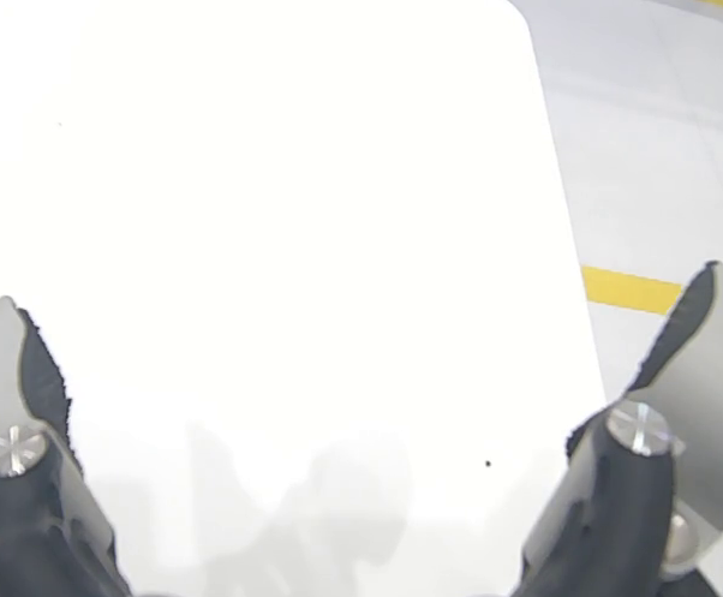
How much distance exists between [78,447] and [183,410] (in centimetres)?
3.9

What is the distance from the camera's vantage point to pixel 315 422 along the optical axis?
9.01 inches

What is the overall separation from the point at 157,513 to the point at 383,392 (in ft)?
0.320

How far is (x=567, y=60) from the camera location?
1.673 m

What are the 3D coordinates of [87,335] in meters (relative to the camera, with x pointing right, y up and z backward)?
(-0.109, -0.015, -0.224)

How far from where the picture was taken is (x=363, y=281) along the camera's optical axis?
266mm

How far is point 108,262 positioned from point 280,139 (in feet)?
0.363

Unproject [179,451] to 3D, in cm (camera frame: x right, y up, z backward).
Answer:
(-6.7, -5.6, -21.2)

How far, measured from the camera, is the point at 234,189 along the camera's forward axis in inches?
10.86

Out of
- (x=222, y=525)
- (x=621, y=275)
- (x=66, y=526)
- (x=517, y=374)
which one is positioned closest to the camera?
(x=66, y=526)

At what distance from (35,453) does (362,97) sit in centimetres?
28.6

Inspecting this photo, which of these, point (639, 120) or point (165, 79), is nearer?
point (165, 79)

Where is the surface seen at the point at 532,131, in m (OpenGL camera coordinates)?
(0.103, 0.099, -0.343)

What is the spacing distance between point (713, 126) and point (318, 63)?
1709 millimetres

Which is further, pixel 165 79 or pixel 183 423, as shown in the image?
pixel 165 79

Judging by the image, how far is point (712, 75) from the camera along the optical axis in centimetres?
178.7

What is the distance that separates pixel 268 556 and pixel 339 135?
0.209 meters

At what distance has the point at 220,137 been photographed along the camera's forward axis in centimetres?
29.0

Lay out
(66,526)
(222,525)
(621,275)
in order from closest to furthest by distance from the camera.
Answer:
(66,526), (222,525), (621,275)

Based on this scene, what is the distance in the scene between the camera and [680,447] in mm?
85

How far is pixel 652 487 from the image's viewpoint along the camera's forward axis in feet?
0.252

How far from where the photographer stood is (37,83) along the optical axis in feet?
0.924

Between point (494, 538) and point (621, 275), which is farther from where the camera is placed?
point (621, 275)
